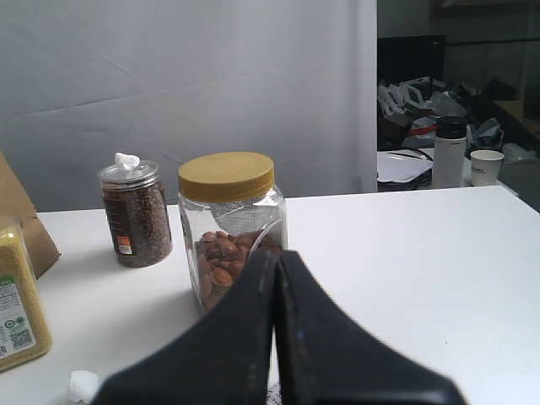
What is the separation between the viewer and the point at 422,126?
349.4cm

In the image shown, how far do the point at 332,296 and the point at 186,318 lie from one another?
0.522 feet

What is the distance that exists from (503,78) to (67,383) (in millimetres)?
4422

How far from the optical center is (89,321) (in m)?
0.444

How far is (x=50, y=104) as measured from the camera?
0.877m

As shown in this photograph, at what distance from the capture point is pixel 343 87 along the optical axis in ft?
2.920

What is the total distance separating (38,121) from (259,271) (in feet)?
3.077

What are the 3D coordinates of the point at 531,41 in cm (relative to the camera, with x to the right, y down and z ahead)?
(239.4, -130.9, 382.1)

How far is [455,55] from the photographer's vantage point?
12.654ft

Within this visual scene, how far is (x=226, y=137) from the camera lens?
3.057 feet

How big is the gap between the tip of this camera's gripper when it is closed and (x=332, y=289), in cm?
36.7

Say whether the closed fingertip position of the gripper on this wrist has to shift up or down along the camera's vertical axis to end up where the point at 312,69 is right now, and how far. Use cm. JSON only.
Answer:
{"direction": "up", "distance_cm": 27.8}

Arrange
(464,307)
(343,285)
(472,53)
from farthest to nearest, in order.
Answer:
1. (472,53)
2. (343,285)
3. (464,307)

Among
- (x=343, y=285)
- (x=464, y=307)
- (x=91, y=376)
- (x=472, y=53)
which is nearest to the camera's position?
(x=91, y=376)

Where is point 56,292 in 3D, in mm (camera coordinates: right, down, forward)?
(-251, 127, 497)

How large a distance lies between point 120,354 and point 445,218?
46.7cm

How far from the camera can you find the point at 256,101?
90.4cm

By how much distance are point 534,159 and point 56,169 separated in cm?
367.7

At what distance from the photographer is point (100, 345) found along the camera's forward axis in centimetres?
41.1

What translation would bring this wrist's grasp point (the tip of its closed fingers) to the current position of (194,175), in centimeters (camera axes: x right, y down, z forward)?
(-7.1, -4.3, 26.8)

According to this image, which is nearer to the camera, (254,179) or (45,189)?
(254,179)

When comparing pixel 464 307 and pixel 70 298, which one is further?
pixel 70 298

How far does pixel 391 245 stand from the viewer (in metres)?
0.552

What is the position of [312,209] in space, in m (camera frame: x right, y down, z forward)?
(0.069, 0.039, 0.665)

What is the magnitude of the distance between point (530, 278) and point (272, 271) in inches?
18.86

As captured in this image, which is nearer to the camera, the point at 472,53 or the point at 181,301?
the point at 181,301

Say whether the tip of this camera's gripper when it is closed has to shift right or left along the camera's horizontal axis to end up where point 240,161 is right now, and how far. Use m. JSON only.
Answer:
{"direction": "left", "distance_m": 0.030}
